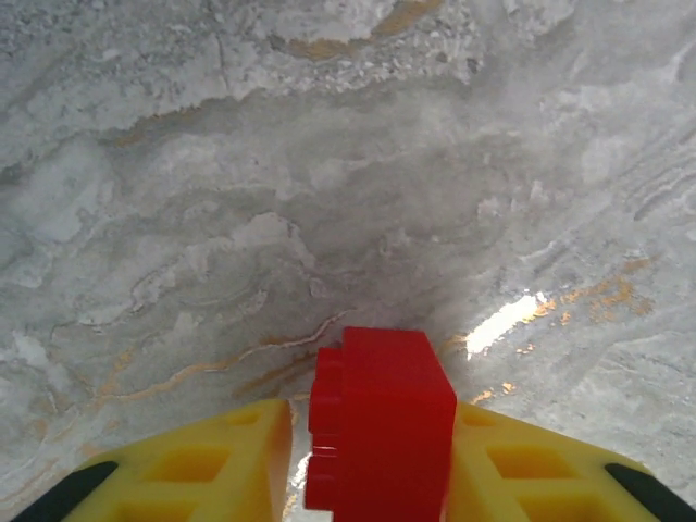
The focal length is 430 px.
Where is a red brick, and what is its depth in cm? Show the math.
Location: (381, 423)
Endpoints: (309, 422), (453, 430)
Size in pixels = √((453 - 309)² + (430 - 422)²) = 144 px
Real size ≈ 2.4 cm
Distance from the camera = focal length · real size / size in pixels = 430 · 2.4 / 144 = 7.2 cm
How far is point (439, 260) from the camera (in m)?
0.098
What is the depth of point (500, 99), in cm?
9.1
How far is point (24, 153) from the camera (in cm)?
8.9
